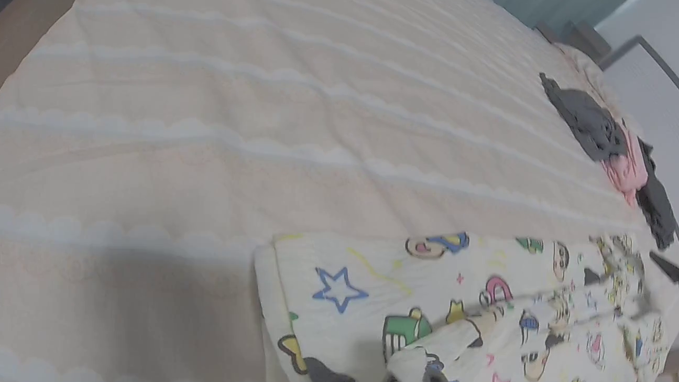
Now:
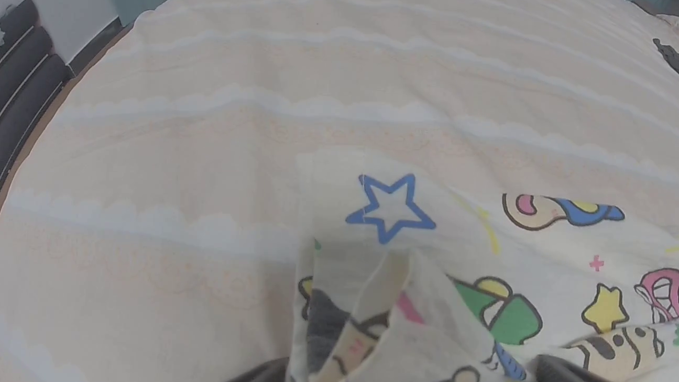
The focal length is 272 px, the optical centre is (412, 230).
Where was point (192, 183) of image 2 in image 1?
[174, 206]
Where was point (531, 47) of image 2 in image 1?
[428, 93]
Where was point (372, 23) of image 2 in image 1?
[305, 63]
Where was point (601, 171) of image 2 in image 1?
[464, 199]
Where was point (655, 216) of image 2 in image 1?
[501, 229]
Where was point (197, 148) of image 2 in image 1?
[171, 175]
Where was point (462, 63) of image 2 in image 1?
[373, 110]
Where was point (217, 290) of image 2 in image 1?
[213, 289]
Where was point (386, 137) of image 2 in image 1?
[319, 176]
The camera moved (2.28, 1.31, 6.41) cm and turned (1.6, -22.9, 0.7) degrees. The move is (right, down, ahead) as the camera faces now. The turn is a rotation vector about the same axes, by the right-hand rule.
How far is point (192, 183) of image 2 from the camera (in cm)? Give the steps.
Match in image 1: (174, 206)
Lens distortion: too large to triangulate
Depth by eye ≈ 10.0 cm
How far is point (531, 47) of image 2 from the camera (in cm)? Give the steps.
Match in image 1: (428, 93)
Lens distortion: too large to triangulate
Depth by eye ≈ 20.4 cm
